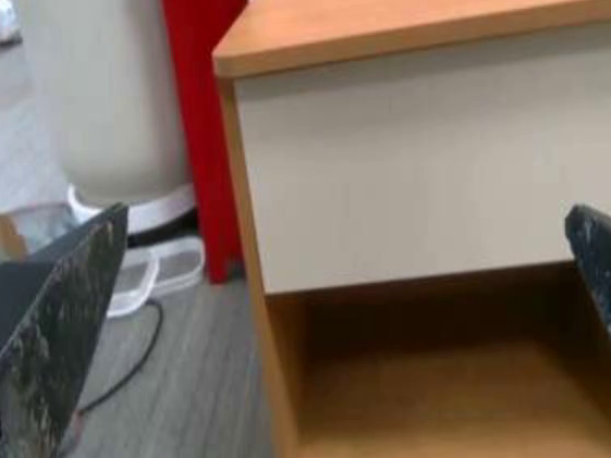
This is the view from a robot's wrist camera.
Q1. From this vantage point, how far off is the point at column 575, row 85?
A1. 0.382 m

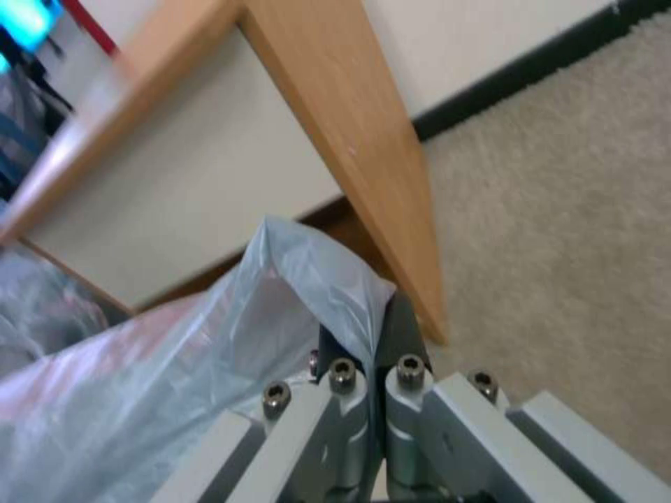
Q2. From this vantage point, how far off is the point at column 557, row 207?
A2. 0.531 m

